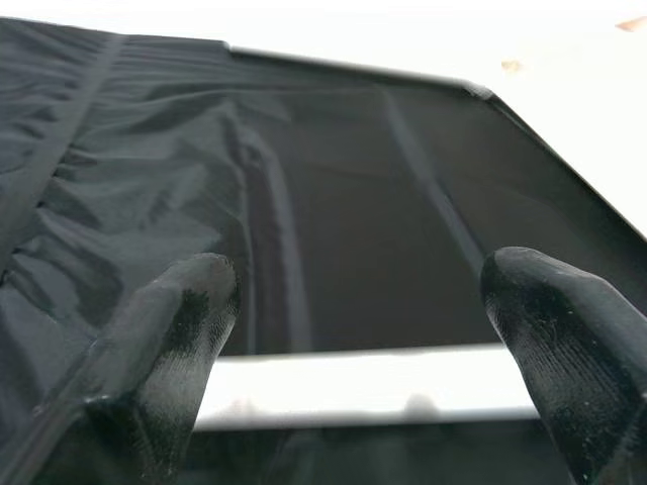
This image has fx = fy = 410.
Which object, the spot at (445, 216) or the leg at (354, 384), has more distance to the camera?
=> spot at (445, 216)
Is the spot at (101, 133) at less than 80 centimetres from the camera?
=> yes
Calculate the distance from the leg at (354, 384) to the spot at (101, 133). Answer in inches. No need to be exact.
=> 13
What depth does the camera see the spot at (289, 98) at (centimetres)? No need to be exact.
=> 48
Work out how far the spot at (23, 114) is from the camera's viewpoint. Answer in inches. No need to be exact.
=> 16
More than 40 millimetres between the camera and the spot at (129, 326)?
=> yes
